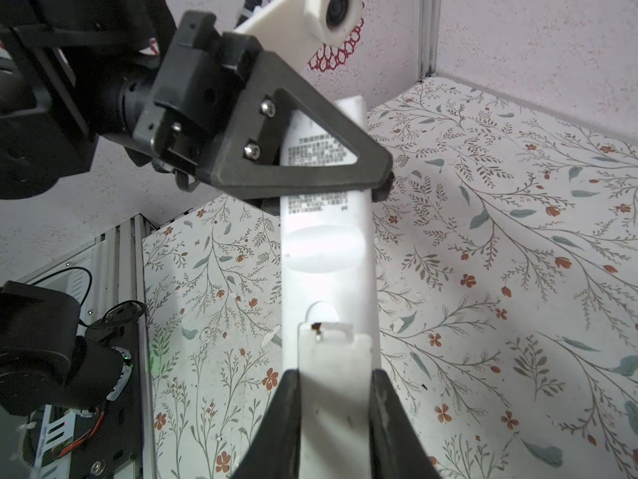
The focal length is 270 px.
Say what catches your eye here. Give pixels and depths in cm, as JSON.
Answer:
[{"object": "white battery cover", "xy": [335, 365], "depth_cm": 9.0}]

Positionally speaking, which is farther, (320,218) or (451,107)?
(451,107)

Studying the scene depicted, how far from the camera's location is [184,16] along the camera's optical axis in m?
0.119

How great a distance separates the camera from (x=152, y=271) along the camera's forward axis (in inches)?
18.04

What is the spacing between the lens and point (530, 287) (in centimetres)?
28.1

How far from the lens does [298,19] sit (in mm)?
152

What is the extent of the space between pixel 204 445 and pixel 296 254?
263 millimetres

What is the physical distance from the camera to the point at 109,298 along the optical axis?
1.456 feet

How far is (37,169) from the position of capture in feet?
0.548

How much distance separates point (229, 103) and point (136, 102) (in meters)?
0.067

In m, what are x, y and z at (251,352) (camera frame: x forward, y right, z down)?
(0.329, -0.079, 0.126)

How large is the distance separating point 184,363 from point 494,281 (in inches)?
15.05

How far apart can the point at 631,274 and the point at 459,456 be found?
25.5cm

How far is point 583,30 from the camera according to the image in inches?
14.60

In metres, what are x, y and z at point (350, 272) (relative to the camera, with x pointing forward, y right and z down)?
(0.125, 0.015, 0.014)

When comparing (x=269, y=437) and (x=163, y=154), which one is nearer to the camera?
(x=269, y=437)

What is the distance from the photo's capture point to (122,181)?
0.519 metres

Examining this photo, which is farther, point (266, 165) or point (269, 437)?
point (266, 165)
